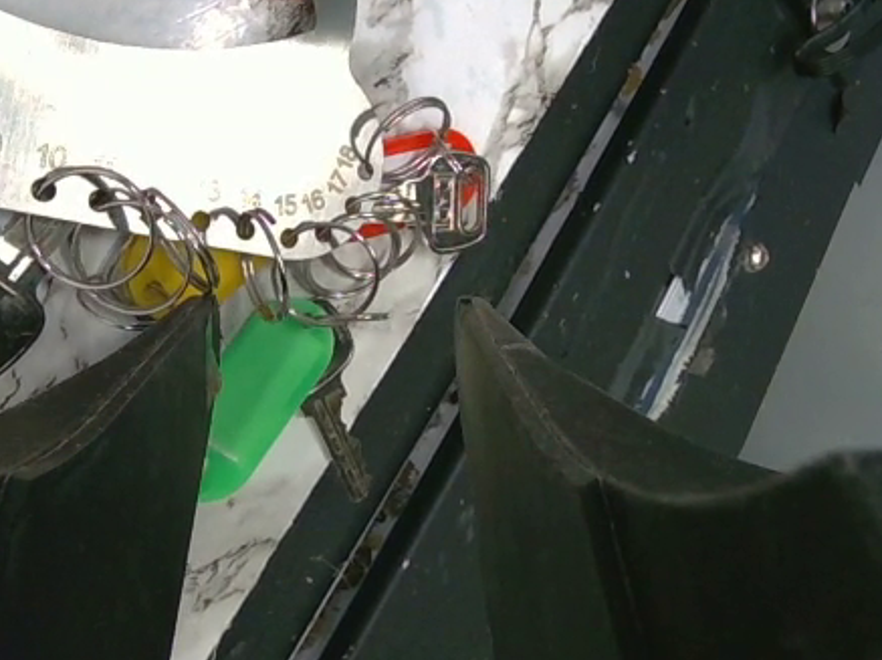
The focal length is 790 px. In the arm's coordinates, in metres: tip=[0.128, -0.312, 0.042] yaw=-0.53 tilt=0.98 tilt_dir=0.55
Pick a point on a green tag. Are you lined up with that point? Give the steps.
Green tag: at (275, 360)
Where the gripper would land if lowered straight down: (266, 299)
Gap right in the picture: about 0.001 m
Gap up in the picture: about -0.013 m
Picture right, in the arm's axes = (cos(yaw), sin(yaw)) = (cos(-0.53), sin(-0.53)) = (0.863, -0.506)
Picture up, in the arm's axes = (-sin(yaw), cos(yaw)) = (0.506, 0.863)
Move = gap right * picture right + gap up * picture up = 0.001 * (0.863, -0.506) + (-0.013) * (0.506, 0.863) = (-0.006, -0.012) m
New position = tip + move = (0.128, -0.312) + (-0.006, -0.012) = (0.122, -0.324) m
Distance to move = sqrt((-0.006)^2 + (-0.012)^2) = 0.013 m
Lined up (within 0.02 m)? 0.013 < 0.02, so yes
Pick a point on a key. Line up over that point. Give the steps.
Key: at (325, 400)
Where the gripper would land if lowered straight down: (266, 299)
Gap right in the picture: about 0.017 m
Gap up in the picture: about -0.026 m
Picture right, in the arm's axes = (cos(yaw), sin(yaw)) = (cos(-0.53), sin(-0.53)) = (0.863, -0.506)
Picture up, in the arm's axes = (-sin(yaw), cos(yaw)) = (0.506, 0.863)
Move = gap right * picture right + gap up * picture up = 0.017 * (0.863, -0.506) + (-0.026) * (0.506, 0.863) = (0.002, -0.031) m
New position = tip + move = (0.128, -0.312) + (0.002, -0.031) = (0.130, -0.343) m
Distance to move = sqrt(0.002^2 + (-0.031)^2) = 0.031 m
Lined up to begin with (within 0.02 m)? 0.031 >= 0.02, so no
